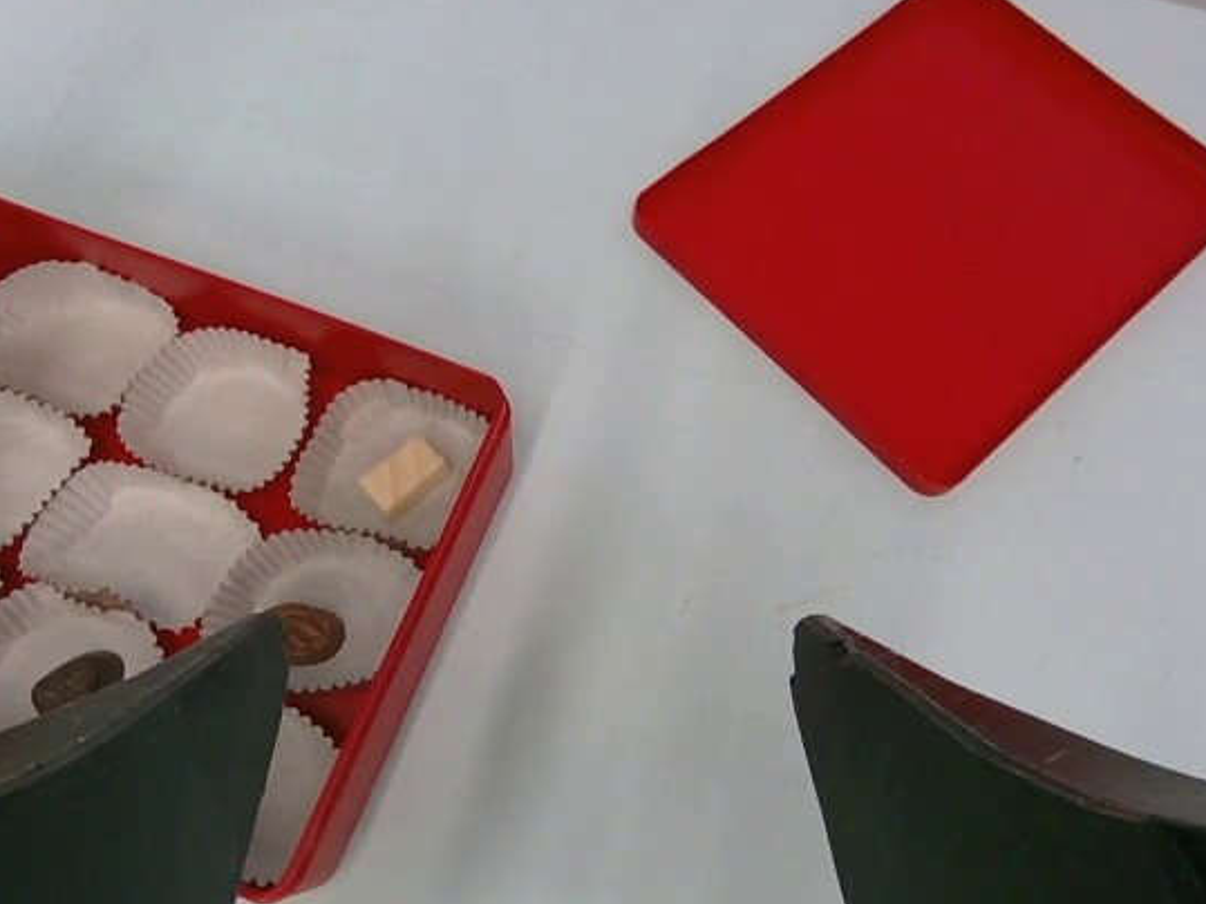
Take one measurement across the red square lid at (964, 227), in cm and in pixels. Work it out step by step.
Actual size ≈ 20.2 cm
Edges: (812, 70), (1089, 356)
Apparent size = √((1089 − 812)² + (356 − 70)²) = 398 px
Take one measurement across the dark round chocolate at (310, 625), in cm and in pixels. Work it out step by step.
Actual size ≈ 2.3 cm
Edges: (305, 606), (320, 662)
Apparent size = √((320 − 305)² + (662 − 606)²) = 58 px
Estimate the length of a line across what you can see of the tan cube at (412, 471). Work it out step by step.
Actual size ≈ 3.3 cm
Edges: (373, 503), (436, 452)
Apparent size = √((436 − 373)² + (503 − 452)²) = 81 px
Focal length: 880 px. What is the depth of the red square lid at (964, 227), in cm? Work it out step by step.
Depth = focal length × actual size / apparent size = 880 × 20.2 / 398 = 44.7 cm
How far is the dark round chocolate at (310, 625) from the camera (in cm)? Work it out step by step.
Depth = focal length × actual size / apparent size = 880 × 2.3 / 58 = 34.9 cm
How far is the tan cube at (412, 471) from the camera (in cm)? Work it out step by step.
Depth = focal length × actual size / apparent size = 880 × 3.3 / 81 = 35.9 cm
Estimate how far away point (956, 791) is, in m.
0.090
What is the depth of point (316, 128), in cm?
44.4
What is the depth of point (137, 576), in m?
0.357
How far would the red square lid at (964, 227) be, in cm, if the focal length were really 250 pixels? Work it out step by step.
Depth = focal length × actual size / apparent size = 250 × 20.2 / 398 = 12.7 cm
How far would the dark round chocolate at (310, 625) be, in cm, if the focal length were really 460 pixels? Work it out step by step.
Depth = focal length × actual size / apparent size = 460 × 2.3 / 58 = 18.2 cm
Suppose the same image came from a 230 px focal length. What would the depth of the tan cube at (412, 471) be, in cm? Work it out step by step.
Depth = focal length × actual size / apparent size = 230 × 3.3 / 81 = 9.4 cm
